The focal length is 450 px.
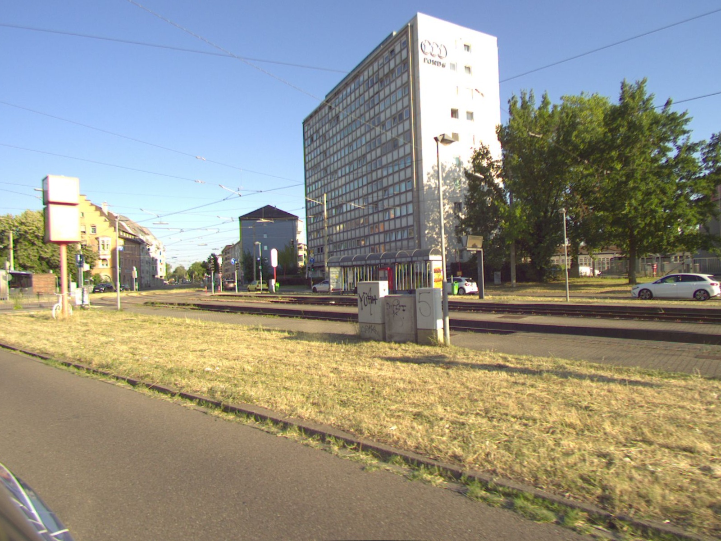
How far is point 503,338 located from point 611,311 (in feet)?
33.2

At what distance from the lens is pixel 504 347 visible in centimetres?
933

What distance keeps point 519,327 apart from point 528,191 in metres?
26.7

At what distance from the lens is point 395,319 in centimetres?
1032

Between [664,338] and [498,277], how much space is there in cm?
3309

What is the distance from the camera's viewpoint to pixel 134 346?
10.7 metres

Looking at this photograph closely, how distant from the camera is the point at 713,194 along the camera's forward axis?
31082 millimetres

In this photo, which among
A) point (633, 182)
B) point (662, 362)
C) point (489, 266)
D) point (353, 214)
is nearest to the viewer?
point (662, 362)

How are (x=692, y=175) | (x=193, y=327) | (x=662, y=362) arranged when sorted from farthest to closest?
(x=692, y=175) → (x=193, y=327) → (x=662, y=362)

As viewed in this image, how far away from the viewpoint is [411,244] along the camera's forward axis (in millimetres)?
55691

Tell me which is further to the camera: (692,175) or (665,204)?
(692,175)

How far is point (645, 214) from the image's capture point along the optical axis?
29.5 meters

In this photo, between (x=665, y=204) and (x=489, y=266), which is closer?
(x=665, y=204)

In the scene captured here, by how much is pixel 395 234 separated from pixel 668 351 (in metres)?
51.0

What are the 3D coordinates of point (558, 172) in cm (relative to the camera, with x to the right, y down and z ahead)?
(1601, -766, 3569)

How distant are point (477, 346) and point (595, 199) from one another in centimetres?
2698

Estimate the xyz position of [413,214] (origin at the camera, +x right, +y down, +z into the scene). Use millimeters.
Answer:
(6541, -6624, 54795)

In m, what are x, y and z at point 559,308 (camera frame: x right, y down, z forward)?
(9.10, 1.68, 20.11)

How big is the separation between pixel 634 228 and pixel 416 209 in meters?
25.6

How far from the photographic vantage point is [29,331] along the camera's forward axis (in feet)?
46.8

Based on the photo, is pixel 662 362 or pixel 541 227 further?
pixel 541 227

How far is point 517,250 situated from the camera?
40.4 metres

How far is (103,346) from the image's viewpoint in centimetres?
1006
